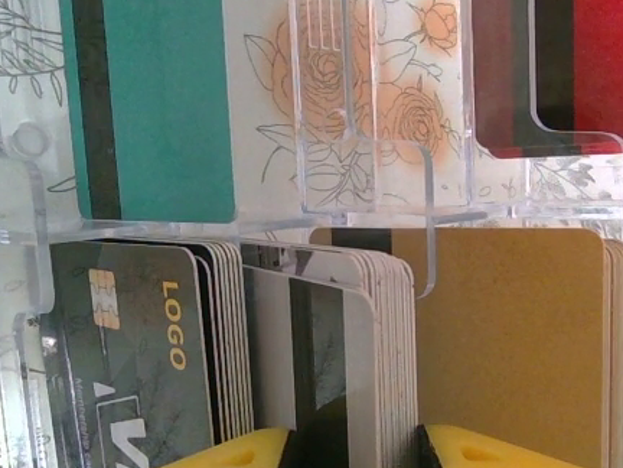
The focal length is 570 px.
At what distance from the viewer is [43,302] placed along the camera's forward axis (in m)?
0.127

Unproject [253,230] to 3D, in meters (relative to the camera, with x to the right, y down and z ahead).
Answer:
(-0.016, -0.001, 0.159)

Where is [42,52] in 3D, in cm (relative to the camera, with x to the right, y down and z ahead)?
(-5.8, -3.9, 12.5)

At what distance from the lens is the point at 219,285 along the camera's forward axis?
91mm

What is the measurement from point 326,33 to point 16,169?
3.71 inches

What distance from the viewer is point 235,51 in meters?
0.153

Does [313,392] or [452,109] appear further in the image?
[452,109]

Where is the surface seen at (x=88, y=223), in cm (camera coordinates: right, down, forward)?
(-5.1, -0.2, 13.2)

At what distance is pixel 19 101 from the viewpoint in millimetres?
123

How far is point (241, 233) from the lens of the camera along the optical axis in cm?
15.7

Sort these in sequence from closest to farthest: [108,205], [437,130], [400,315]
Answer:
1. [400,315]
2. [108,205]
3. [437,130]

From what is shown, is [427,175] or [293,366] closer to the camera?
[293,366]

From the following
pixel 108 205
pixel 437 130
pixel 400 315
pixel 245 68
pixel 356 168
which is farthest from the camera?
pixel 437 130

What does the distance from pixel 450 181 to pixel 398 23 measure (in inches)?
2.33

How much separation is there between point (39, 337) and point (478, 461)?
0.099 m

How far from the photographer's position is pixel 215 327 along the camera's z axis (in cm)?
9.1

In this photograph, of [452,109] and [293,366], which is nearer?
[293,366]

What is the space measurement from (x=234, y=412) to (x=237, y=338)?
0.040ft

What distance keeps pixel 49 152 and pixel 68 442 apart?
0.064 metres

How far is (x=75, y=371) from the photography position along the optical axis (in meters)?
0.120

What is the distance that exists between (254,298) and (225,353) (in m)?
0.010

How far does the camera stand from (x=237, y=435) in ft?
0.308

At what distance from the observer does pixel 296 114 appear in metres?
0.165
